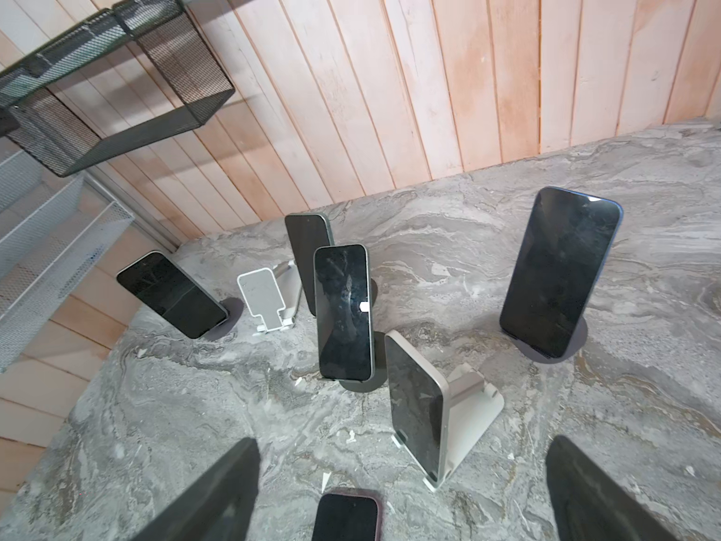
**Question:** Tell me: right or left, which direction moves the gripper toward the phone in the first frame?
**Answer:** right

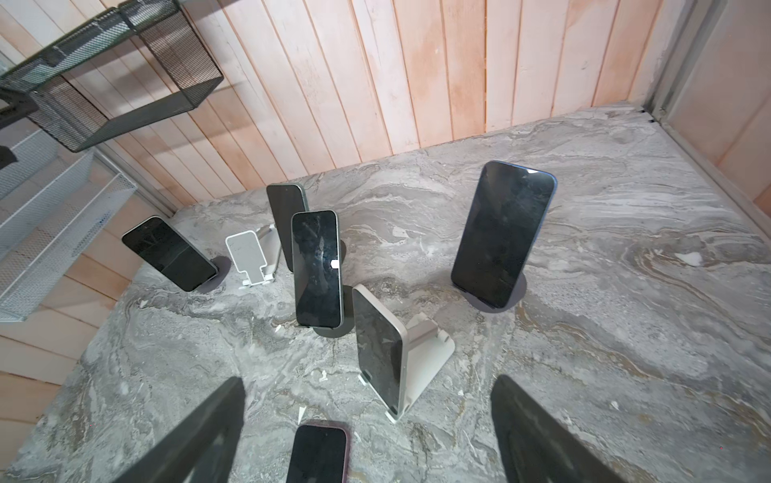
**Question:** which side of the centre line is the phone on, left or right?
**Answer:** right

